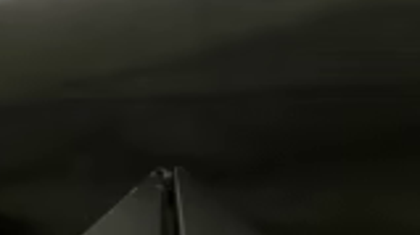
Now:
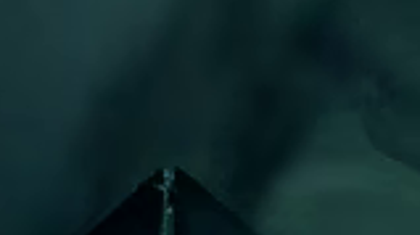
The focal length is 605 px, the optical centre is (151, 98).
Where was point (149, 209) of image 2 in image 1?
on the gripper
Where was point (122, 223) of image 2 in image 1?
on the gripper
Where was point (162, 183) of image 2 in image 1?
on the gripper
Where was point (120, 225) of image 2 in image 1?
on the gripper
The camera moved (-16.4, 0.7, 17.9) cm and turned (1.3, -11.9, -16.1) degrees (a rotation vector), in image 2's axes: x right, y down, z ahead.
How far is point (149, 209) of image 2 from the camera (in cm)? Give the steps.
Same point in image 1: it moves with the camera, so can't triangulate
Depth ~ 13.6 cm
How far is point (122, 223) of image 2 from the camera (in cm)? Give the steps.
Same point in image 1: it moves with the camera, so can't triangulate
Depth ~ 12.9 cm
